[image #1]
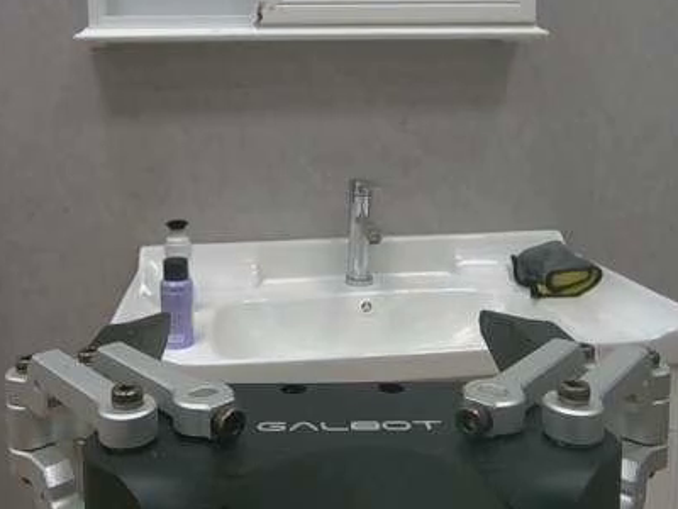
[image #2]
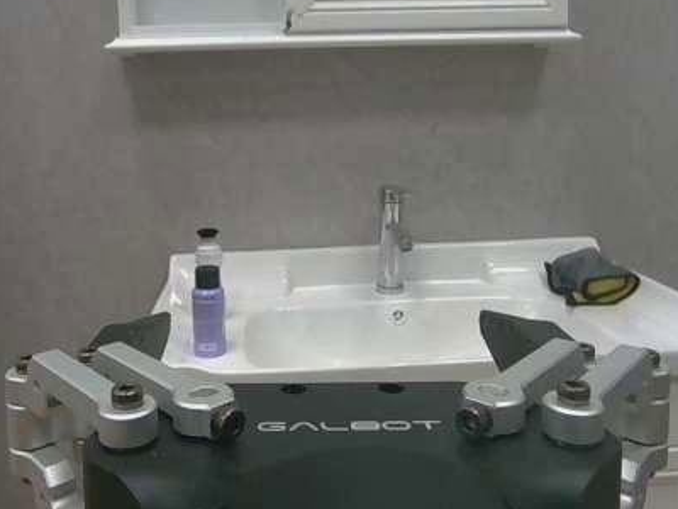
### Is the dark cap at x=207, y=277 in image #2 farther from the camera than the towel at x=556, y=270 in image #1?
no

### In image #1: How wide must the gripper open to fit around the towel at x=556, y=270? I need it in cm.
~14.8 cm

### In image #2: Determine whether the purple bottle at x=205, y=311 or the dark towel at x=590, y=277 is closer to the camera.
the purple bottle

